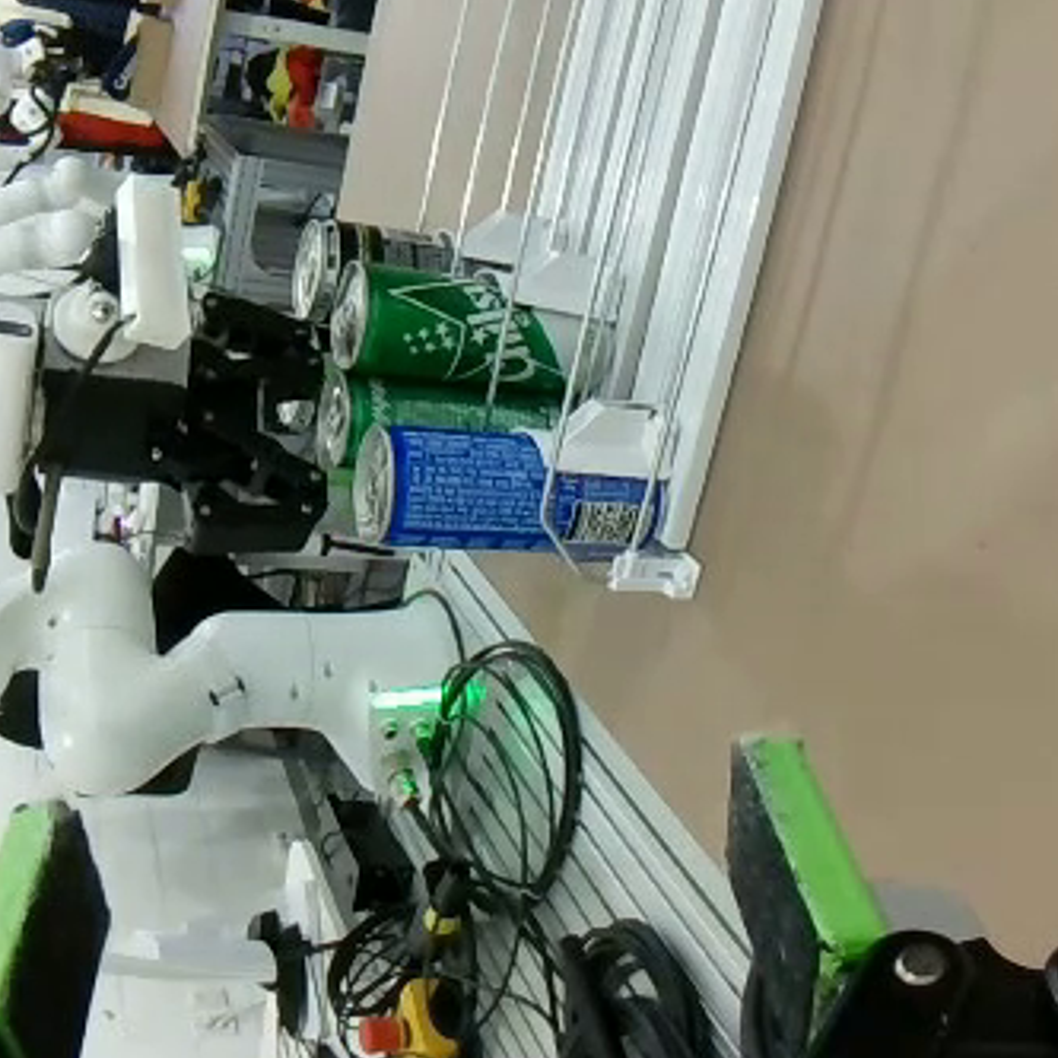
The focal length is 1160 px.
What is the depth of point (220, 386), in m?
0.543
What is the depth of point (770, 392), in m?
0.475
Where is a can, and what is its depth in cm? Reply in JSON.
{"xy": [411, 325], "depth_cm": 53.0}
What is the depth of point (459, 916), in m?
0.999
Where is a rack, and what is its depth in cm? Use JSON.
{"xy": [614, 163], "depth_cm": 59.7}
